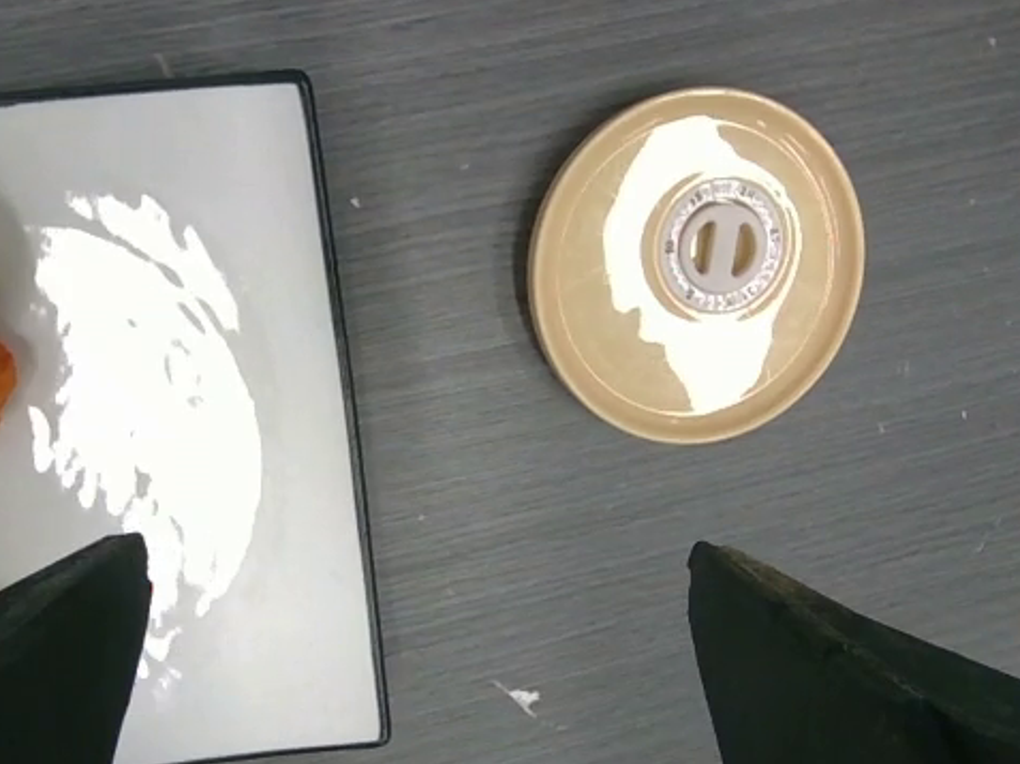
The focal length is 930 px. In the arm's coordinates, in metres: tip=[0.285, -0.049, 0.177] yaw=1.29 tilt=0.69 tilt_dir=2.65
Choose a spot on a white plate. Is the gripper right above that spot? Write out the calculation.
White plate: pixel (140, 197)
Going straight down, the gripper lands at: (345, 408)
Gap right in the picture ≈ -0.059 m
Gap up in the picture ≈ 0.063 m
Picture right, in the arm's axes = (cos(yaw), sin(yaw)) = (cos(1.29), sin(1.29)) = (0.277, 0.961)
Picture up, in the arm's axes = (-sin(yaw), cos(yaw)) = (-0.961, 0.277)
Move = gap right * picture right + gap up * picture up = -0.059 * (0.277, 0.961) + 0.063 * (-0.961, 0.277) = (-0.077, -0.039) m
New position = tip + move = (0.285, -0.049) + (-0.077, -0.039) = (0.208, -0.088) m
Length of the move = sqrt((-0.077)^2 + (-0.039)^2) = 0.086 m
Lined up (within 0.02 m)? 0.086 >= 0.02, so no
